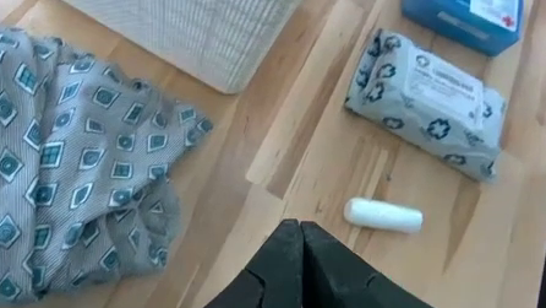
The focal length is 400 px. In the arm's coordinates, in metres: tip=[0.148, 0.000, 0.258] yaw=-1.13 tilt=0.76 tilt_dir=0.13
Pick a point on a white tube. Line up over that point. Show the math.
White tube: at (383, 215)
Going straight down, the gripper lands at: (196, 298)
Offset right in the image ≈ 0.178 m
Offset up in the image ≈ 0.081 m
Image right, in the arm's axes = (cos(yaw), sin(yaw)) = (cos(-1.13), sin(-1.13)) = (0.427, -0.904)
Image up, in the arm's axes = (-sin(yaw), cos(yaw)) = (0.904, 0.427)
Move = offset right × image right + offset up × image up = 0.178 × (0.427, -0.904) + 0.081 × (0.904, 0.427) = (0.149, -0.126) m
Target = tip + move = (0.148, 0.000) + (0.149, -0.126) = (0.297, -0.126) m
Length of the move = √(0.149² + (-0.126)²) = 0.195 m
Lined up before moving (within 0.02 m)? 0.195 ≥ 0.02, so no
